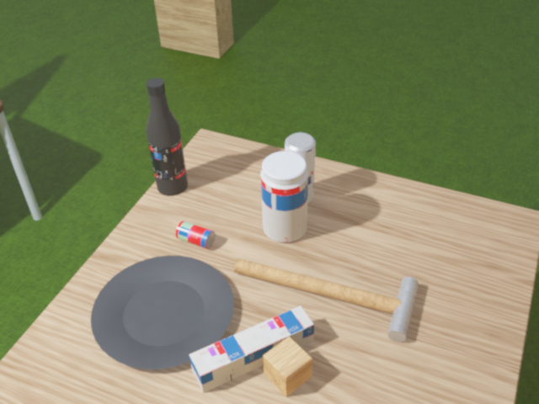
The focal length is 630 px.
(1) How far off is the battery at column 194, row 235 from whoever took this picture?
Solution: 42.5in.
(2) If I'm looking through this camera, how far away is the block at column 287, row 366?
Solution: 33.9in.
(3) I'd like to know how much farther the surface at column 178, row 193 is than the surface at column 297, row 167 from where the camera is.
Solution: 7.0in.
(4) How far does the camera sit from the hammer at column 343, row 293?
Solution: 38.8in.
(5) How much is the distance from the battery at column 194, row 235 to the block at column 287, row 366?
Solution: 12.4in.
(6) distance from camera to the jar at column 285, row 196?
Solution: 40.2in.
(7) More than 210in between the camera and the surface at column 456, row 160?
Solution: No.
